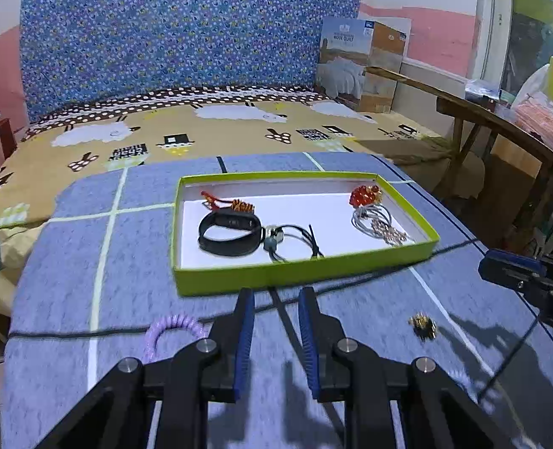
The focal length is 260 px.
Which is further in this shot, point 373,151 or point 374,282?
point 373,151

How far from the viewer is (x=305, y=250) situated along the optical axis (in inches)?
10.35

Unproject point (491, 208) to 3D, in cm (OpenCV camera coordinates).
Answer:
(104.3, -8.3, 94.7)

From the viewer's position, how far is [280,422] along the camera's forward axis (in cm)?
13.1

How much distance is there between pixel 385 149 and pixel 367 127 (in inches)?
10.70

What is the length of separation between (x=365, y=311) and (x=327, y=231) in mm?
108

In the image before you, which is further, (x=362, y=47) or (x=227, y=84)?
(x=227, y=84)

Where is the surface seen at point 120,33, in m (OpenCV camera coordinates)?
(-0.740, -0.916, 0.817)

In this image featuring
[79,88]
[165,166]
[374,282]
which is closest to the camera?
[374,282]

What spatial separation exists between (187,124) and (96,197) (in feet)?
1.813

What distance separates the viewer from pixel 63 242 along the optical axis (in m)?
0.223

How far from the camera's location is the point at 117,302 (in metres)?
0.185

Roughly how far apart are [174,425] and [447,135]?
147.5 cm

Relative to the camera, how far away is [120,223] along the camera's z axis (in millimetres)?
264

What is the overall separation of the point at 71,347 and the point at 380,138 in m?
1.018

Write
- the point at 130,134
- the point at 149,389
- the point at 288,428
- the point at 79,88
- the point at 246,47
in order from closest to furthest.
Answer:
the point at 149,389, the point at 288,428, the point at 130,134, the point at 79,88, the point at 246,47

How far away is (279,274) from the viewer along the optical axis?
0.693 feet

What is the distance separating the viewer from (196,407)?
0.051 m

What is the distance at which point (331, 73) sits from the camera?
127.6cm

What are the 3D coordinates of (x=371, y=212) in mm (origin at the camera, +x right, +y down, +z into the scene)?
(123, -16, 322)

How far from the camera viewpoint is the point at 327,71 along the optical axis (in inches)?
50.94

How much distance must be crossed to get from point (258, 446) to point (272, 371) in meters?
0.057

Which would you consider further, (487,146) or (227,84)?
(227,84)
